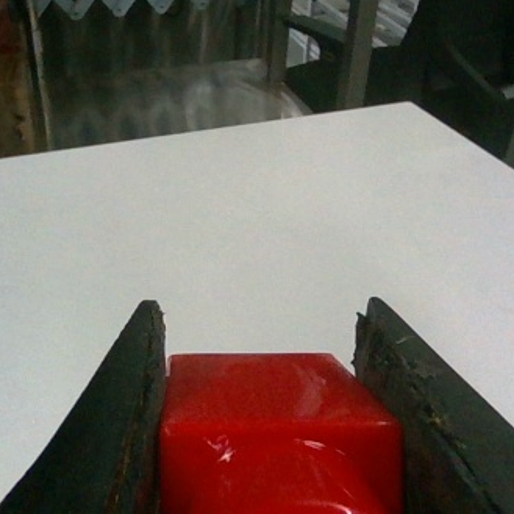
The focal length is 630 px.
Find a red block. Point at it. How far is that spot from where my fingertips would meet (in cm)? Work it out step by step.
Where the fingertips would meet: at (257, 330), depth ≈ 10.1 cm
Red block: at (281, 453), depth ≈ 7.7 cm
Forward = object depth - fingertip depth = 7.7 - 10.1 = -2.4 cm
Right of the fingertips ≈ 0.1 cm
Down from the fingertips ≈ 1.0 cm
Total distance = √(forward² + right² + down²) = √((-2.4)² + 0.1² + 1.0²) = 2.6 cm
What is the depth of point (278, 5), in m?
1.455
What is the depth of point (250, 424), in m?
0.080
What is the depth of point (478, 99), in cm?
132.4
